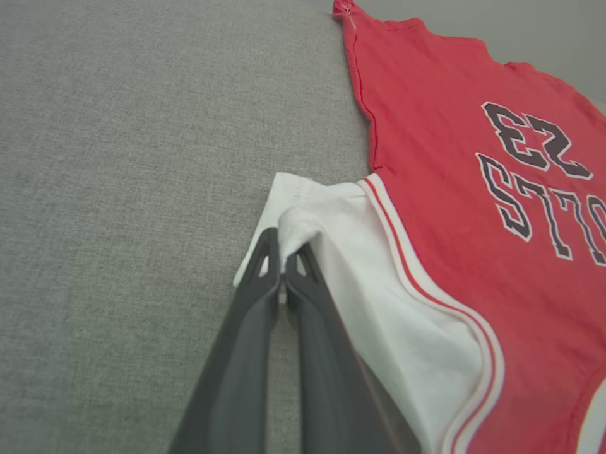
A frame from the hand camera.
Prompt: At what distance from the camera does pixel (179, 165) appear in centimetres?
Response: about 15.8 centimetres

Prompt: At what distance from the camera does pixel (560, 69) appear in centimetres?
Response: about 62.5 centimetres

Prompt: At what distance from the camera does pixel (461, 237) appear in centimetres?
Response: about 18.8 centimetres

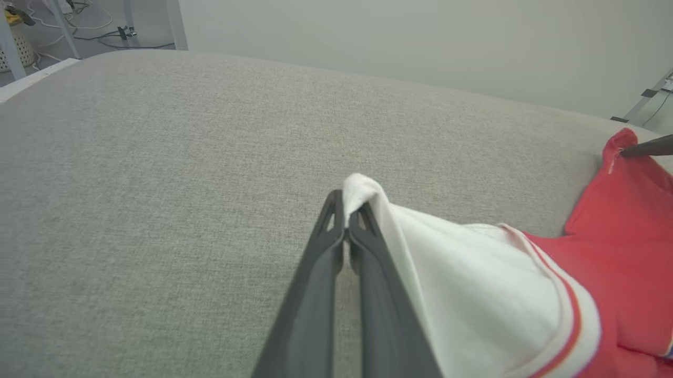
Prompt: At what distance from the camera does pixel (379, 149) appear in centimetres?
Response: about 23.9 centimetres

Prompt: At what distance from the camera does pixel (559, 192) appear in centimetres?
Response: about 23.9 centimetres

Prompt: At what distance from the camera does pixel (404, 19) appear in centimetres?
Response: about 53.0 centimetres

